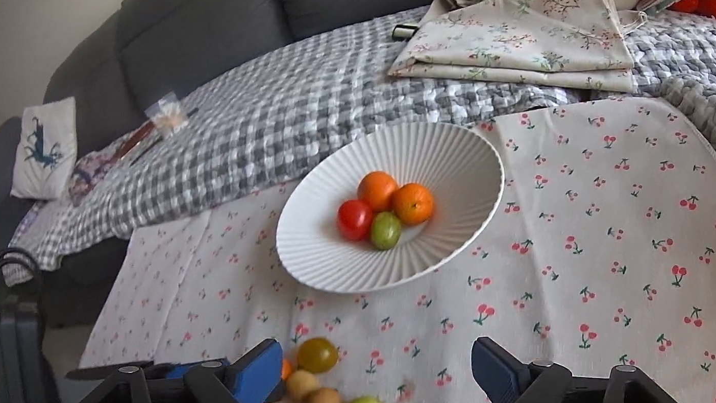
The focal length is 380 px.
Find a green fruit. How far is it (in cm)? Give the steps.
Pixel: (387, 228)
Edges: (385, 211), (385, 250)
Size in pixels = 250 - 211 = 39 px
Actual size ≈ 3.4 cm
Depth = focal length * actual size / size in pixels = 380 * 3.4 / 39 = 33.1 cm
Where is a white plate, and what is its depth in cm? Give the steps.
Pixel: (449, 159)
Edges: (282, 261), (497, 153)
Size in pixels = sqrt((497 - 282)^2 + (261 - 153)^2) = 241 px
Actual size ≈ 21.4 cm
Depth = focal length * actual size / size in pixels = 380 * 21.4 / 241 = 33.7 cm
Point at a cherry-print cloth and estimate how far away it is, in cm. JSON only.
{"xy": [622, 246], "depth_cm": 25.3}
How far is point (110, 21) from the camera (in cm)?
90.9
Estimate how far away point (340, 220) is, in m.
0.348
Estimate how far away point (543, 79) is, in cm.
37.2
